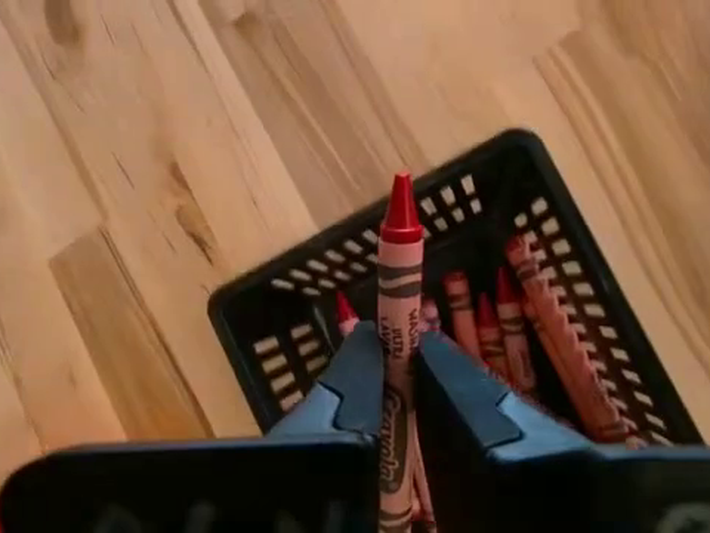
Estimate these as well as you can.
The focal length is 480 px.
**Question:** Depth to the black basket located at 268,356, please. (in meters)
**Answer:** 0.164 meters.

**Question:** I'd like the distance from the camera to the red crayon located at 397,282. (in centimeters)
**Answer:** 9.1 centimeters.

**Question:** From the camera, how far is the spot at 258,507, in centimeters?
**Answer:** 3.7 centimeters.

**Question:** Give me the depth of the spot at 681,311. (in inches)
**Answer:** 6.6 inches.

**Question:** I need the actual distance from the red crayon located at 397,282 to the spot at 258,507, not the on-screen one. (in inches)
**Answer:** 2.3 inches.

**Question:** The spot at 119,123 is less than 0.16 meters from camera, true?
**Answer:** No.

